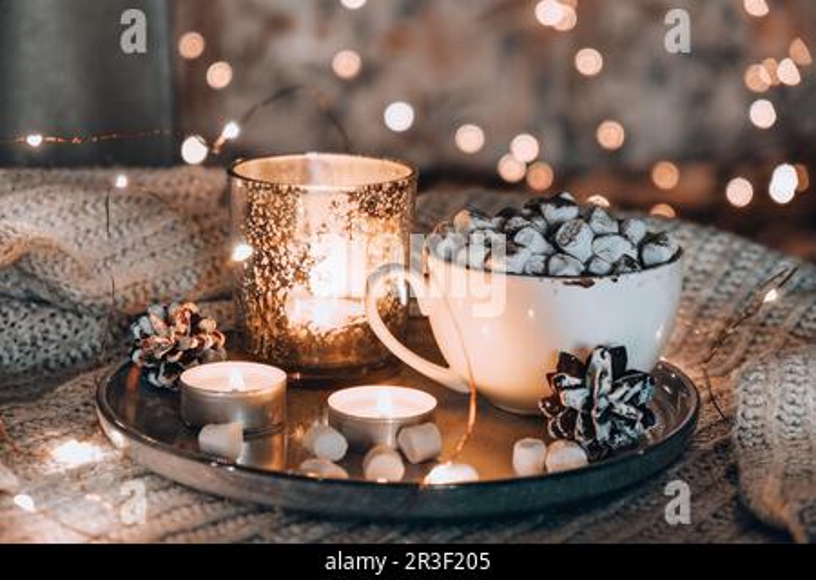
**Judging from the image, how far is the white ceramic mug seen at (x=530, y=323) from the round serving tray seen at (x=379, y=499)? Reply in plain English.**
Measured point to point, the white ceramic mug seen at (x=530, y=323) and the round serving tray seen at (x=379, y=499) are 0.096 m apart.

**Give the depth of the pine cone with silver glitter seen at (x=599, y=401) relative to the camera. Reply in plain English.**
The z-distance from the camera to the pine cone with silver glitter seen at (x=599, y=401) is 0.671 m.

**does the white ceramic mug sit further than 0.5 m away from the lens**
yes

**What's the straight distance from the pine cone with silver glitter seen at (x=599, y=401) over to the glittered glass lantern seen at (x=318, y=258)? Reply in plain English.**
The distance of the pine cone with silver glitter seen at (x=599, y=401) from the glittered glass lantern seen at (x=318, y=258) is about 0.137 m.

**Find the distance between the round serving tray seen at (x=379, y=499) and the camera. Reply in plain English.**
Seen from the camera, the round serving tray seen at (x=379, y=499) lies at a depth of 0.636 m.

